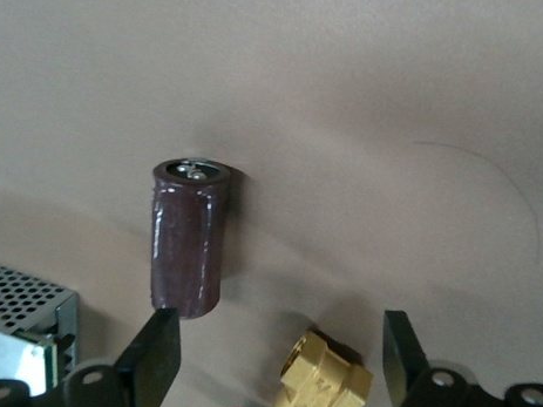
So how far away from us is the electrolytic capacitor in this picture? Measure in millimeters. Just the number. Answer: 180
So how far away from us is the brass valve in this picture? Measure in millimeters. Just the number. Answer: 185
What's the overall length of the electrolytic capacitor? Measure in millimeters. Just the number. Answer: 67
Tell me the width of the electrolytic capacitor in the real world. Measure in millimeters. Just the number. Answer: 28
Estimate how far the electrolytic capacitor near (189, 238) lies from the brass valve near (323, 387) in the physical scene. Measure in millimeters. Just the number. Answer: 81
